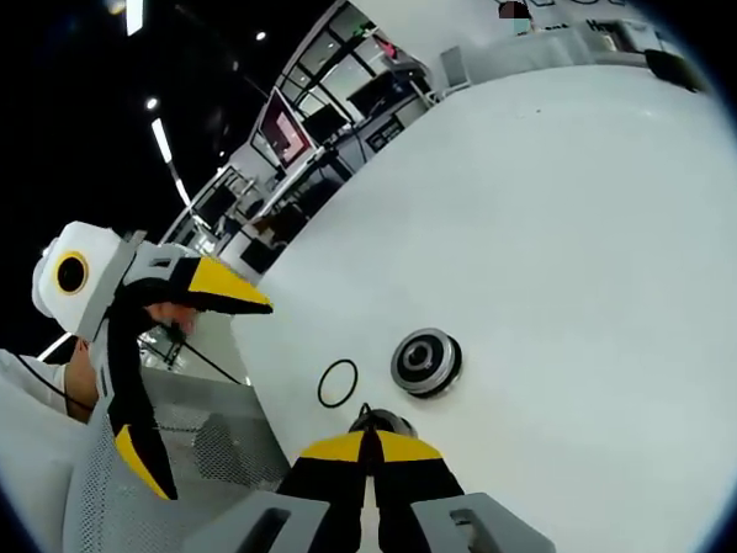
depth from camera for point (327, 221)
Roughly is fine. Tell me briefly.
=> Somewhere near 526 mm.
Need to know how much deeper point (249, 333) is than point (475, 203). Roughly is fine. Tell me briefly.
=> 151 mm more distance.
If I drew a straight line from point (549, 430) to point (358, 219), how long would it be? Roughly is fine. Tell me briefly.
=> roughly 382 mm
